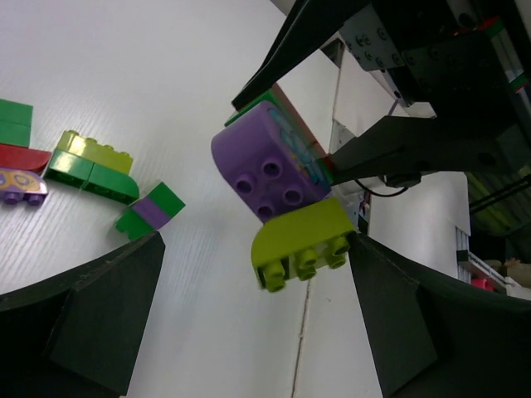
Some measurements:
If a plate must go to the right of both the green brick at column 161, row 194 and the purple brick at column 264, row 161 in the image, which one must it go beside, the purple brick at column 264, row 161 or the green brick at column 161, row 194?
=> The purple brick
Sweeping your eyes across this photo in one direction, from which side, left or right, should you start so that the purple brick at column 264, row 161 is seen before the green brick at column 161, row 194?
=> Right
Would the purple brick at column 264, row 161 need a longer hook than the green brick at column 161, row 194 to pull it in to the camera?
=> No
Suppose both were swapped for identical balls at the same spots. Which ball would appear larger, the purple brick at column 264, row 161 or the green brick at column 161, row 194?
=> The purple brick
